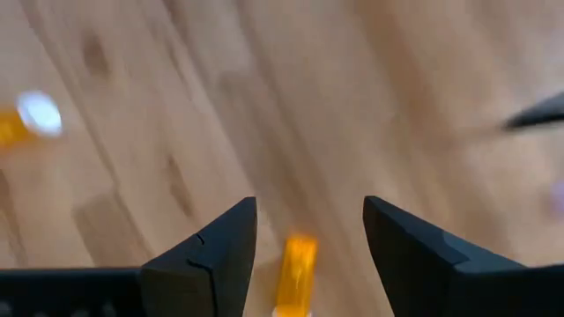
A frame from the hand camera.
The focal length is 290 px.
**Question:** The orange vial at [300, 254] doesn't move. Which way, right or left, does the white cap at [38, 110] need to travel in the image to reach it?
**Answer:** right

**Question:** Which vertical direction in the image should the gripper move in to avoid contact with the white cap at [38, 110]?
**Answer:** down

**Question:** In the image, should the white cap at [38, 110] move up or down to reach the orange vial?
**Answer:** down

